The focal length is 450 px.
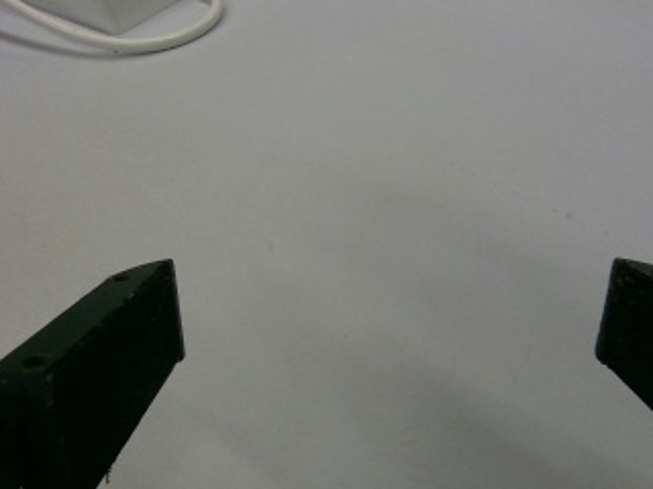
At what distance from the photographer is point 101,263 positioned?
16.8 cm

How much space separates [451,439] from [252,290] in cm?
8.1

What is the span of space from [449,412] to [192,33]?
243 mm

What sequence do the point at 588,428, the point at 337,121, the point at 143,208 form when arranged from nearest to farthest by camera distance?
the point at 588,428, the point at 143,208, the point at 337,121

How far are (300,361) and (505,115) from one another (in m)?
0.154

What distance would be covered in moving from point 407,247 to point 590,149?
0.103 metres

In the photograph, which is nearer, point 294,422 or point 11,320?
point 294,422

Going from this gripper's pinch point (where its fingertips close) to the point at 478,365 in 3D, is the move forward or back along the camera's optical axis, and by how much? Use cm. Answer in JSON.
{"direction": "forward", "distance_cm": 2.5}

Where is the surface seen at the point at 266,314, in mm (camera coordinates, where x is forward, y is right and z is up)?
(152, -20, -24)

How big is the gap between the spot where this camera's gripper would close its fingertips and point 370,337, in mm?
41

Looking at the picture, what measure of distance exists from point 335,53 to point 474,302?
166 millimetres

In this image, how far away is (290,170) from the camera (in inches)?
7.60

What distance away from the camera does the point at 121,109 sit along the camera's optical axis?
0.225 m

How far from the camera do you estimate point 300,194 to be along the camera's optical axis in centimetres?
18.4

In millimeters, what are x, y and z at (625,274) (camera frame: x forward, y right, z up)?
(84, 59, -6)

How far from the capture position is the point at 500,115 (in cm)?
21.0

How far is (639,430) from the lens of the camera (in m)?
0.123

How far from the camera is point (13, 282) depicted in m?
0.165

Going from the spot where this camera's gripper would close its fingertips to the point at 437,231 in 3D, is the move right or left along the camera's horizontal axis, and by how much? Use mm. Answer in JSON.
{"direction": "right", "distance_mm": 29}

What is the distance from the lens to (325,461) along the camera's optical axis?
12.3cm

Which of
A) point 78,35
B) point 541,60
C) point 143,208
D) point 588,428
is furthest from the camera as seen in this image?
point 78,35

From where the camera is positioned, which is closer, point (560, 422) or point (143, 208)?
point (560, 422)

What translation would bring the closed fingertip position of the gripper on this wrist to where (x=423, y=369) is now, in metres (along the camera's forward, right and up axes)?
(0.025, 0.016, -0.033)

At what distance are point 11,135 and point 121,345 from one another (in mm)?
196

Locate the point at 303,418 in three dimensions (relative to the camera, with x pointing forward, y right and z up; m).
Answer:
(0.130, -0.007, -0.051)

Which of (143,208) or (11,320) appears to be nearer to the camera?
(11,320)

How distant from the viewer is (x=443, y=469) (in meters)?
0.120
